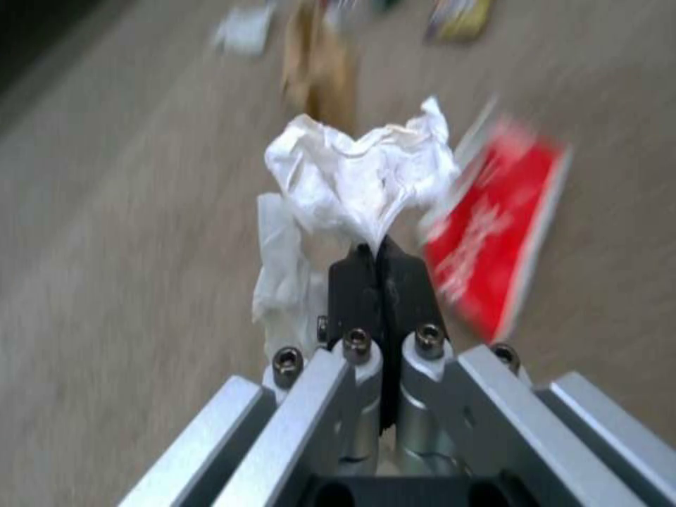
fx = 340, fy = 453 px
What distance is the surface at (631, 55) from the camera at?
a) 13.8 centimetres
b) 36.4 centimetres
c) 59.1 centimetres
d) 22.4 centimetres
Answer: b
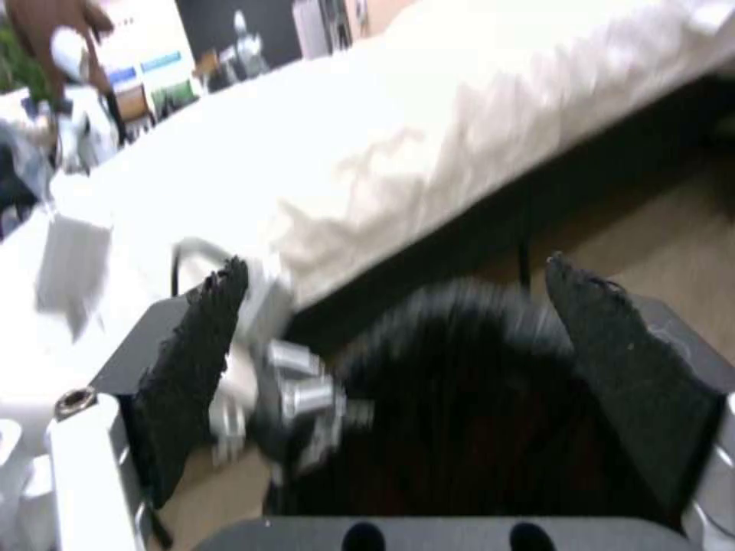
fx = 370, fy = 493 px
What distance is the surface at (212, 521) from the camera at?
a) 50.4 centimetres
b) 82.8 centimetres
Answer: b
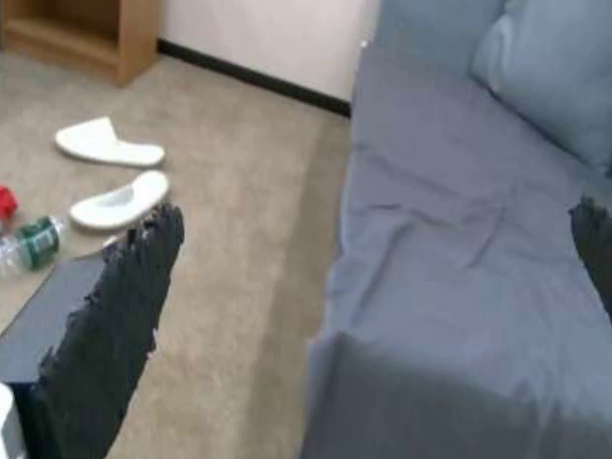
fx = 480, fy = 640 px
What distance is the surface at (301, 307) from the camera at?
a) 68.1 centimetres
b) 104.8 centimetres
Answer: b
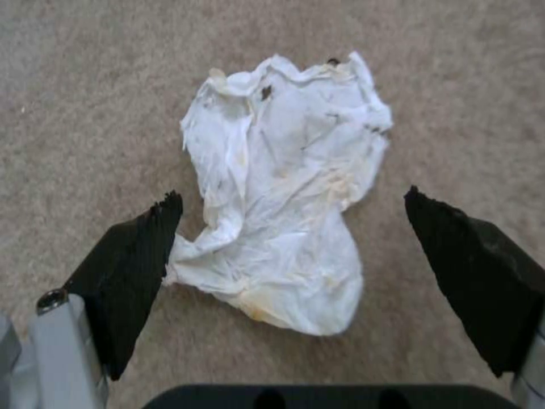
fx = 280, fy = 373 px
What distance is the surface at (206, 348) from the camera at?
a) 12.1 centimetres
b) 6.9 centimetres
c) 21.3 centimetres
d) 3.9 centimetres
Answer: a
